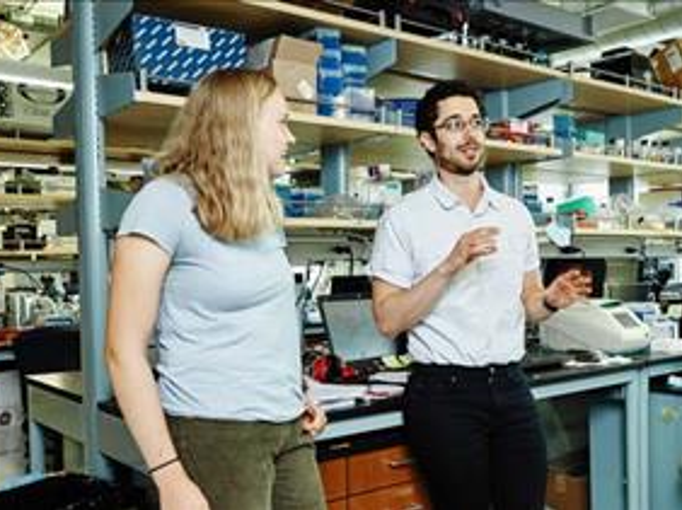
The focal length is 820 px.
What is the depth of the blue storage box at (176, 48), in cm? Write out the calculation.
Edges: (109, 39), (244, 64)
Physical span ≈ 36.3 cm
Span in the image = √((244 − 109)² + (64 − 39)²) = 137 px
Distance from the camera = focal length × physical span / span in the image = 820 × 36.3 / 137 = 217.3 cm
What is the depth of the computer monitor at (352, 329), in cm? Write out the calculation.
Edges: (329, 341), (394, 341)
Physical span ≈ 20.1 cm
Span in the image = 394 − 329 = 65 px
Distance from the camera = focal length × physical span / span in the image = 820 × 20.1 / 65 = 253.6 cm
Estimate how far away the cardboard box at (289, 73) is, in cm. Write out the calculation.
Edges: (247, 57), (320, 57)
Physical span ≈ 21.2 cm
Span in the image = 320 − 247 = 73 px
Distance from the camera = focal length × physical span / span in the image = 820 × 21.2 / 73 = 238.1 cm
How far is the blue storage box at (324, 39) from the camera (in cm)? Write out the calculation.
Edges: (305, 35), (342, 36)
Physical span ≈ 11.2 cm
Span in the image = √((342 − 305)² + (36 − 35)²) = 37 px
Distance from the camera = focal length × physical span / span in the image = 820 × 11.2 / 37 = 248.2 cm
